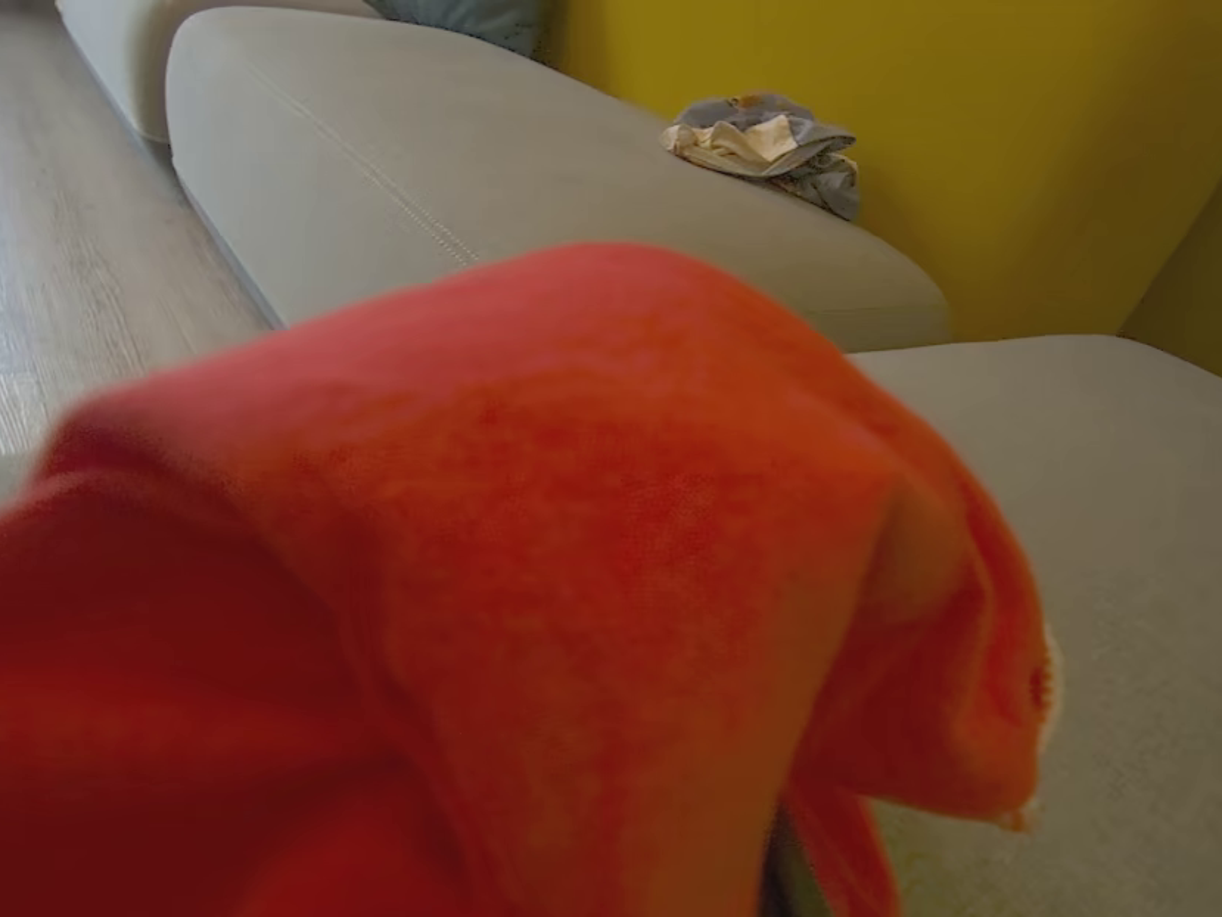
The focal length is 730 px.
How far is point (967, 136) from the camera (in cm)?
71.4
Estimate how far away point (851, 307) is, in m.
0.58
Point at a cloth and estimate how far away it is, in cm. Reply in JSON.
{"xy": [755, 137], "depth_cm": 67.9}
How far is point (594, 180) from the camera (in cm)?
61.0
